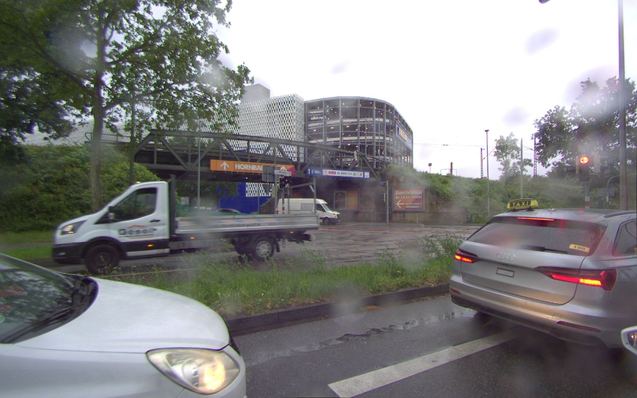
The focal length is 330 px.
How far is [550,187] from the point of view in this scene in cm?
5918

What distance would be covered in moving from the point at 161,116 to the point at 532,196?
5258 cm

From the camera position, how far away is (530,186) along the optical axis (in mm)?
55482

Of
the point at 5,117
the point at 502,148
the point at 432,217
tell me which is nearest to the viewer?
the point at 5,117

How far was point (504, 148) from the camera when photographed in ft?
156

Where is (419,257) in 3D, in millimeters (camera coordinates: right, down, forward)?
(2128, 1165, 7081)

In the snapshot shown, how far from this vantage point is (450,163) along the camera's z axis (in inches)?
1920

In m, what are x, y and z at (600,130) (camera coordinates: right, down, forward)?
(41.46, -10.18, 48.56)

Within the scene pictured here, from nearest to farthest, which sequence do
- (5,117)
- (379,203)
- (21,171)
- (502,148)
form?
(5,117), (21,171), (379,203), (502,148)

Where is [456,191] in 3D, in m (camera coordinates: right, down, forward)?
(16.15, -1.08, 38.92)

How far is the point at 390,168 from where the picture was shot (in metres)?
41.4

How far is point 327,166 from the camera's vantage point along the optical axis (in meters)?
38.4

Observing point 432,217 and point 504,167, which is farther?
point 504,167

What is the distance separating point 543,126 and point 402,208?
1307 inches

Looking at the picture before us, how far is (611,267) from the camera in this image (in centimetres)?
306

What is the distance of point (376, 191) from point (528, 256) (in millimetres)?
39133

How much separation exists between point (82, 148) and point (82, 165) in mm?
1756

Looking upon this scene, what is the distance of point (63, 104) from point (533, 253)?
61.8 ft

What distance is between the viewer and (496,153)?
4848 cm

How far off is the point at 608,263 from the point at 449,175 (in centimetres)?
4737

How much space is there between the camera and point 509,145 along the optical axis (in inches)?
1816

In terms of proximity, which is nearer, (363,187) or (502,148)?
(363,187)

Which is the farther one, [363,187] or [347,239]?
[363,187]
